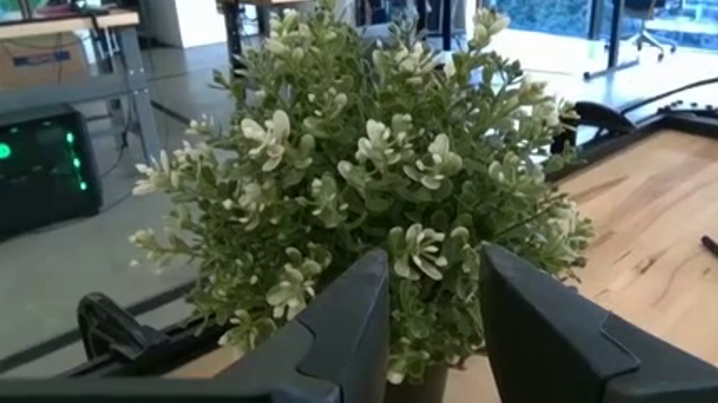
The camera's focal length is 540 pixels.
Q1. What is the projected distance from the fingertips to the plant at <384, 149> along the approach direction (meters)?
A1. 0.074 m

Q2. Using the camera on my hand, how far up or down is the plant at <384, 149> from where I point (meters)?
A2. up: 0.003 m

